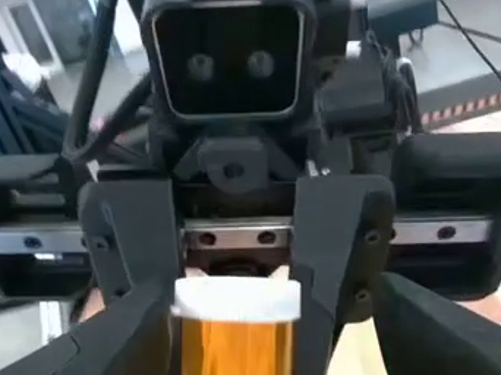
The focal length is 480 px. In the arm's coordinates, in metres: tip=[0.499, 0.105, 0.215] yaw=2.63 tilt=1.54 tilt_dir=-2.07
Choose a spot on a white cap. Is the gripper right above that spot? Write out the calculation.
White cap: pixel (242, 299)
Going straight down, the gripper lands at: (293, 336)
Error right in the image: about -0.005 m
Error up in the image: about -0.018 m, ignoring height (the point only appears above the landing spot because of the viewpoint)
Image right, in the arm's axes = (cos(yaw), sin(yaw)) = (cos(2.63), sin(2.63)) = (-0.872, 0.490)
Image up, in the arm's axes = (-sin(yaw), cos(yaw)) = (-0.490, -0.872)
Move = error right * image right + error up * image up = -0.005 * (-0.872, 0.490) + (-0.018) * (-0.490, -0.872) = (0.013, 0.013) m
Target = tip + move = (0.499, 0.105) + (0.013, 0.013) = (0.512, 0.118) m
Distance to move = sqrt(0.013^2 + 0.013^2) = 0.018 m
Lined up (within 0.02 m)? 0.018 < 0.02, so yes
